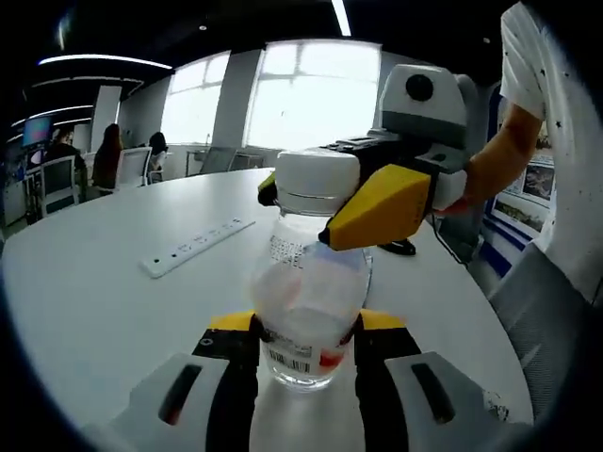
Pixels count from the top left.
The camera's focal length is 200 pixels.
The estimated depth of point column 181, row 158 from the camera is 293 cm.
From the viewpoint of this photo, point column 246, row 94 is 239 cm away.
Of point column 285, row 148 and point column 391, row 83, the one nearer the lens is point column 391, row 83.
